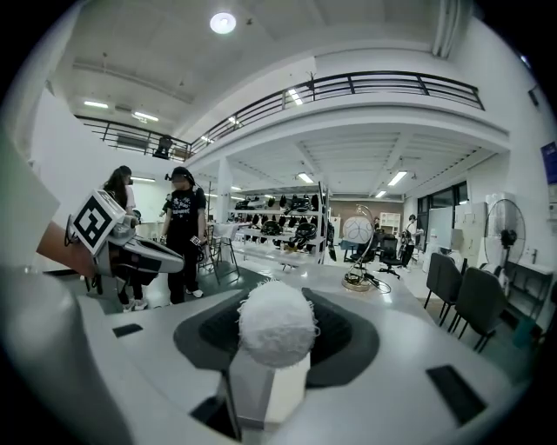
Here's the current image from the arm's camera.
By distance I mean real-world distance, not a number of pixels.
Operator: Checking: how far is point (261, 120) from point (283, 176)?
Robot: about 2.38 meters
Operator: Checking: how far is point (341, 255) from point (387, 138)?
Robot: about 3.58 meters
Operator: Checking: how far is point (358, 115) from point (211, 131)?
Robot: about 3.89 meters
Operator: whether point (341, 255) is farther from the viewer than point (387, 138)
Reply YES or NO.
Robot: YES
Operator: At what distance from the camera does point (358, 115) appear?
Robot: about 1.28 meters
